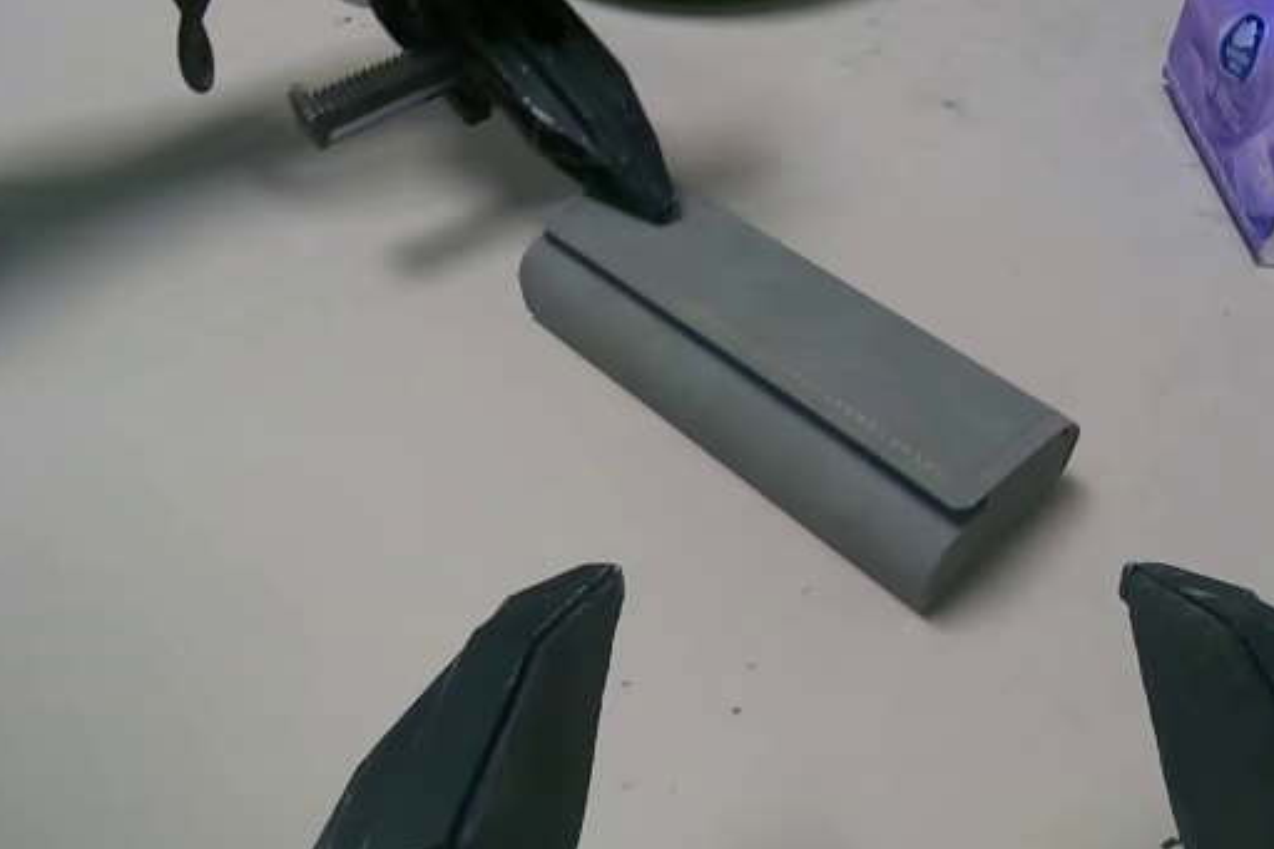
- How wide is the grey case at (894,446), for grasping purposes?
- It's about 5.7 centimeters across.
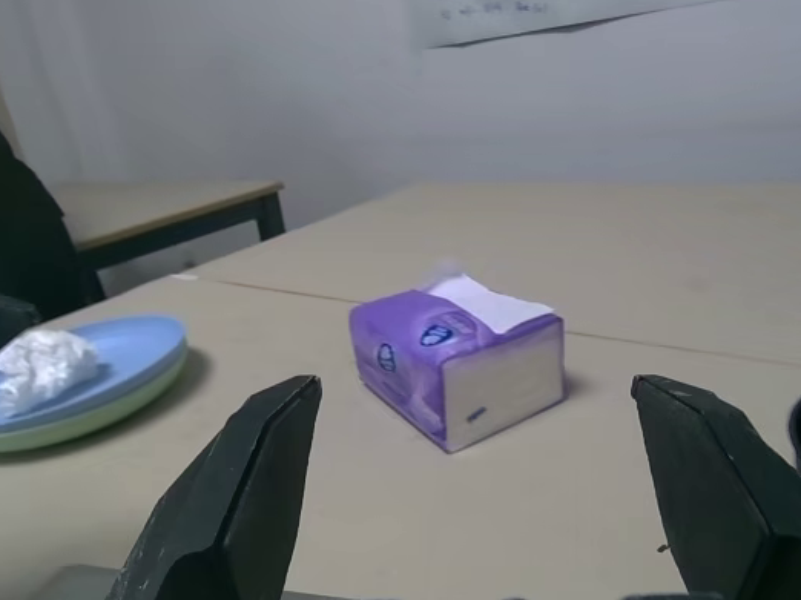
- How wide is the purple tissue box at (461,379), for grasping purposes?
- It's about 8.9 centimeters across.
